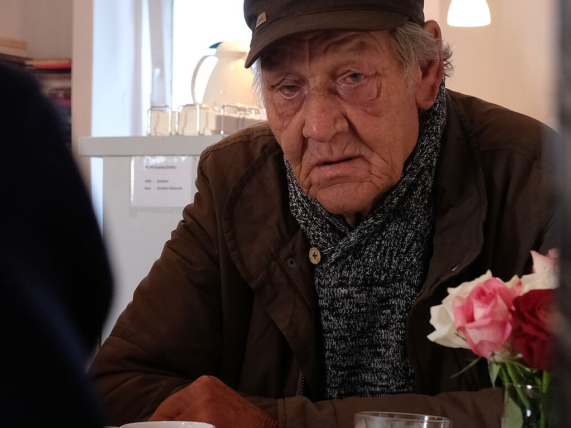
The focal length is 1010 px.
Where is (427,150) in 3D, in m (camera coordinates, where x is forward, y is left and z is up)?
(1.89, -0.26, 0.12)

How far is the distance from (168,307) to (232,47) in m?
1.98

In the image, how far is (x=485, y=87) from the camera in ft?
15.2

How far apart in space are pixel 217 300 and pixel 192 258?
0.30 ft

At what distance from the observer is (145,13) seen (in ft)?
16.9

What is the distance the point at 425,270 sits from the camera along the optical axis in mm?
1830

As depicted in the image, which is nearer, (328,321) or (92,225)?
(92,225)

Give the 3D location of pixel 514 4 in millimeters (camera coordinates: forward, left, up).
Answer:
(4620, -1036, 949)

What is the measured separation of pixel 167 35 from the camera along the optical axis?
5.08 m

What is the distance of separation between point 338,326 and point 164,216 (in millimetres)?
1354

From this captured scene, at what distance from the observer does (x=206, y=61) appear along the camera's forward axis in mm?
4452

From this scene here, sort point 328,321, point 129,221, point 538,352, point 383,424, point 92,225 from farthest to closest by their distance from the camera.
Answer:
point 129,221, point 328,321, point 383,424, point 538,352, point 92,225

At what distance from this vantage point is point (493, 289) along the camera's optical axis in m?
0.86

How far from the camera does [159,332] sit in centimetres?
177

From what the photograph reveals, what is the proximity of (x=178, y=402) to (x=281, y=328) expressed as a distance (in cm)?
41

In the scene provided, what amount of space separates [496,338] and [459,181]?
1040mm

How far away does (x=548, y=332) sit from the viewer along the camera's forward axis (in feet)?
2.58

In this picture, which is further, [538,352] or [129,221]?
[129,221]

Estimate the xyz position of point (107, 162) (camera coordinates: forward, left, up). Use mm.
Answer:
(3239, 572, 165)

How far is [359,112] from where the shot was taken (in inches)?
72.7

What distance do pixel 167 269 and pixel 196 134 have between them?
1.41 m

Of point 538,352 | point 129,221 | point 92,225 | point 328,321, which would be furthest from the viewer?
point 129,221
